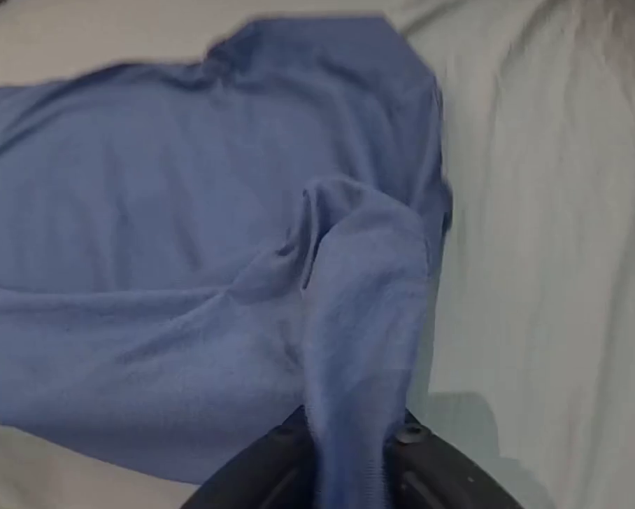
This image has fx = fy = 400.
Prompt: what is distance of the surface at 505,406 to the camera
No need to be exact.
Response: Approx. 176mm.

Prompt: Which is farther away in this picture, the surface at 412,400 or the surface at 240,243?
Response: The surface at 240,243.

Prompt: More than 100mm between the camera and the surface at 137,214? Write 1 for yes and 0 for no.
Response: 1

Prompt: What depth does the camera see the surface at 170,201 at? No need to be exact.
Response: Approx. 253mm.

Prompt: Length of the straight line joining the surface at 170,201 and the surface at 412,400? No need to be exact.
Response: Approx. 192mm.

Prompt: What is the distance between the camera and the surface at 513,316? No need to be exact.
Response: Approx. 202mm.

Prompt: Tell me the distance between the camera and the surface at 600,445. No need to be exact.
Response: Approx. 154mm.

